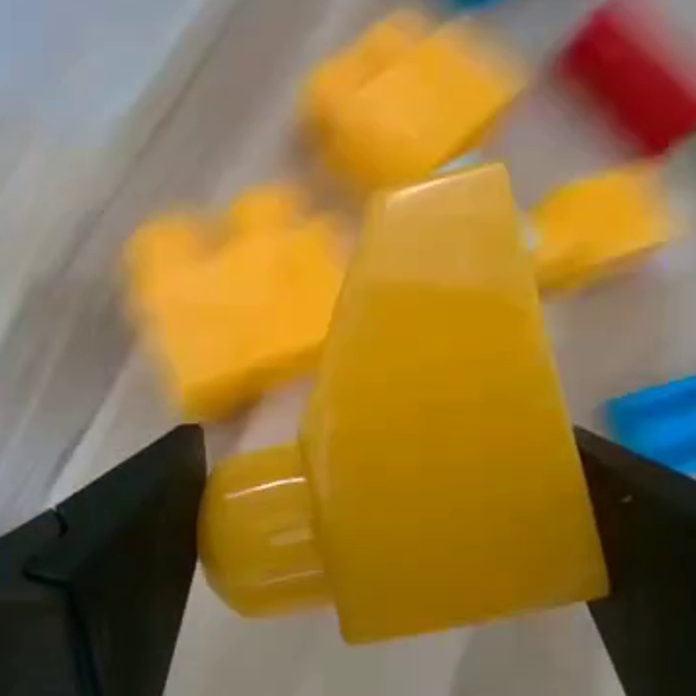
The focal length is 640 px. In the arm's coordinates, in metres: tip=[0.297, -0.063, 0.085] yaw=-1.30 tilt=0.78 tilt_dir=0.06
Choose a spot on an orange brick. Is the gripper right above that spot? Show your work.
Orange brick: pixel (442, 414)
Spot straight below the gripper: (386, 459)
Error right in the image ~ 0.000 m
Error up in the image ~ 0.000 m
Image right, in the arm's axes = (cos(yaw), sin(yaw)) = (cos(-1.30), sin(-1.30)) = (0.267, -0.964)
Image up, in the arm's axes = (-sin(yaw), cos(yaw)) = (0.964, 0.267)
Move = error right * image right + error up * image up = 0.000 * (0.267, -0.964) + 0.000 * (0.964, 0.267) = (0.000, 0.000) m
Target = tip + move = (0.297, -0.063) + (0.000, 0.000) = (0.297, -0.063) m
Distance to move = sqrt(0.000**2 + 0.000**2) = 0.000 m
Lined up (within 0.02 m)? 0.000 < 0.02, so yes
